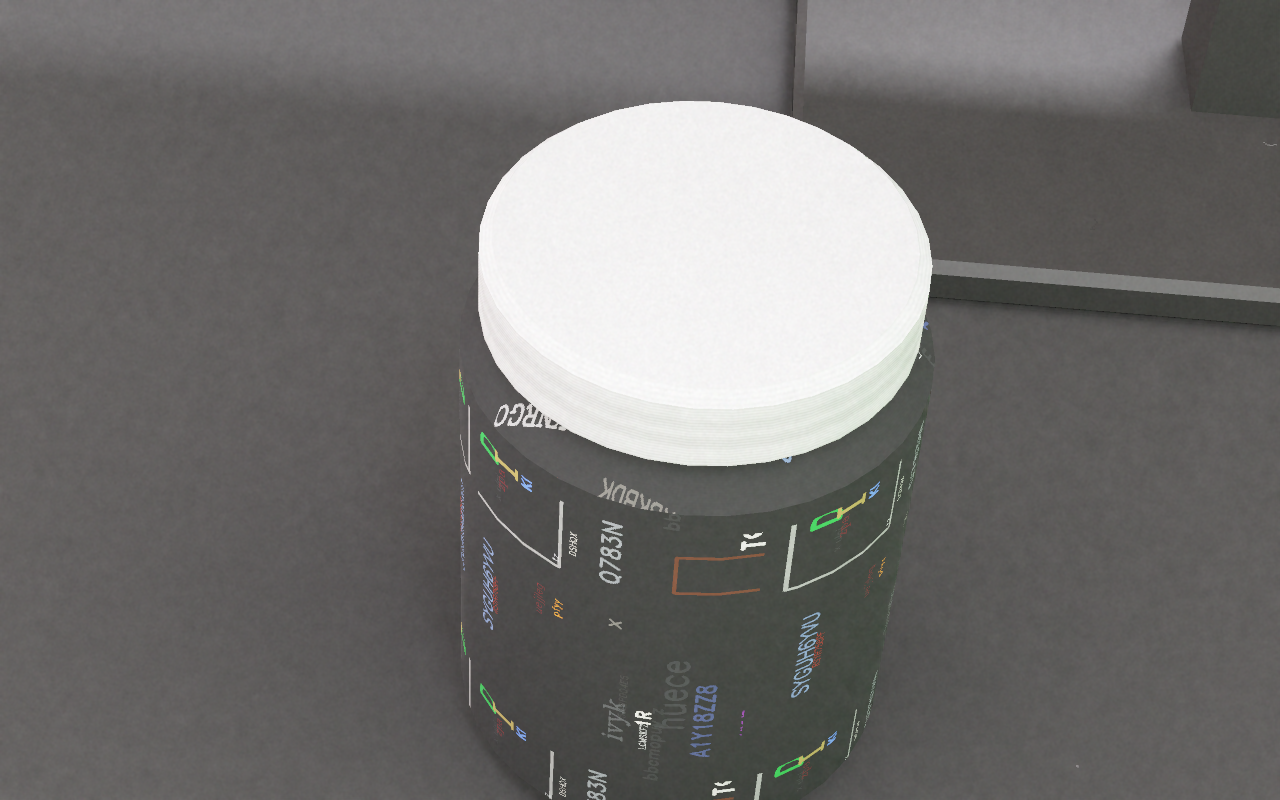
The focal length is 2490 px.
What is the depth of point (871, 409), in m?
0.341
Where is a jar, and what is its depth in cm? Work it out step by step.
Position in the image: (687, 452)
Edge pixels: (460, 450), (919, 450)
Size in pixels = 919 - 460 = 459 px
Actual size ≈ 6.6 cm
Distance = focal length × actual size / size in pixels = 2490 × 6.6 / 459 = 35.8 cm
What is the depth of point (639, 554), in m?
0.345
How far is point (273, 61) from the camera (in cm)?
53.1
